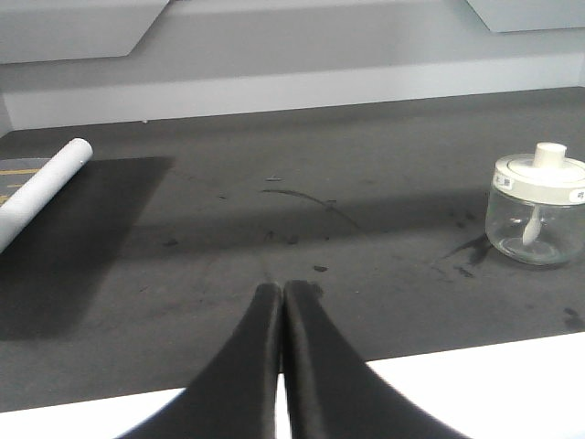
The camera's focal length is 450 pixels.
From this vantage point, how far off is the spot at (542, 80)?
Depth: 103.2 centimeters.
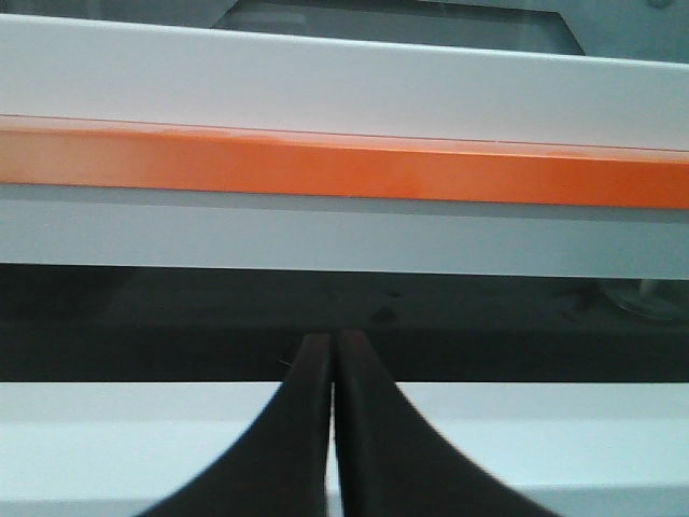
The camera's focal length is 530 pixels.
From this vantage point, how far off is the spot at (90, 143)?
Depth: 19.6 centimeters.
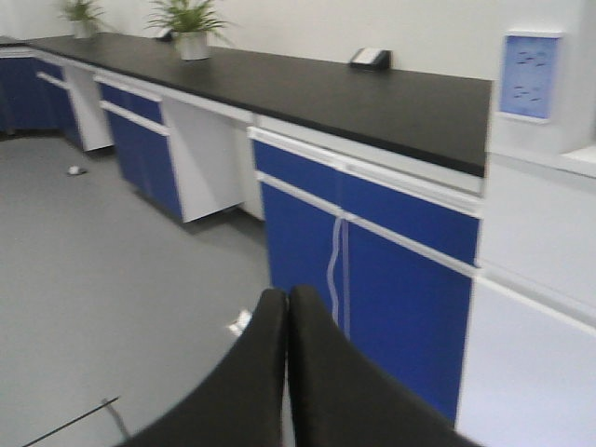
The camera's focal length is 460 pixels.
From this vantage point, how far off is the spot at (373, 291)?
Depth: 121.7 centimeters.
